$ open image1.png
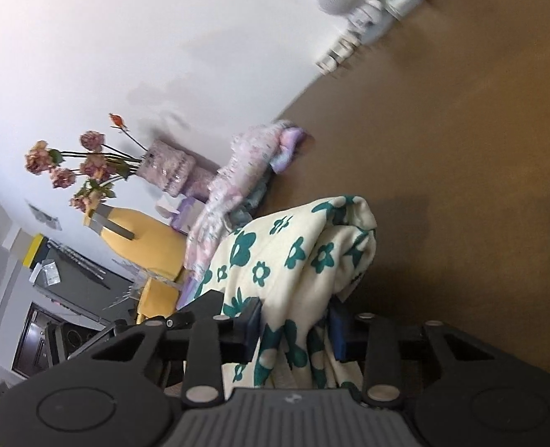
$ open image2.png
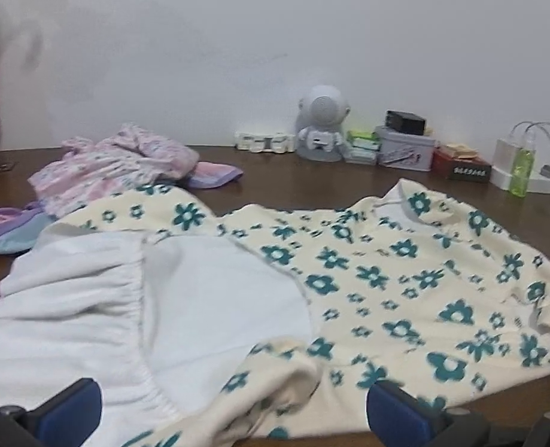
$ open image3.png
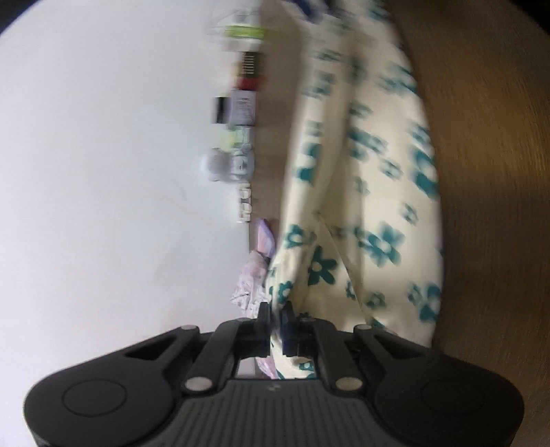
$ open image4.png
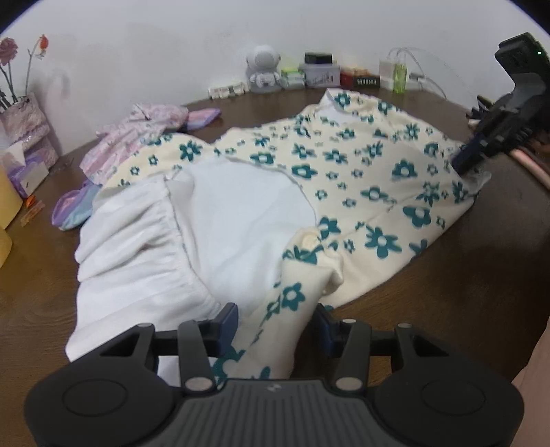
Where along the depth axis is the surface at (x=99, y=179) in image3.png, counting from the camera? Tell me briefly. Estimated at 56.0 centimetres.
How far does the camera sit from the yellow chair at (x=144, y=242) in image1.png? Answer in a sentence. It's 76.5 centimetres away.
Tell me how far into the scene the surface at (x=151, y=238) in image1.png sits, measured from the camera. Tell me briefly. Around 77.6 centimetres.
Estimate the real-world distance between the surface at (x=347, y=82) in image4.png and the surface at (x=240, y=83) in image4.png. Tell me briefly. About 29.0 centimetres apart.
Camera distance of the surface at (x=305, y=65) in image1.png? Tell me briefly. Looks like 55.8 centimetres.
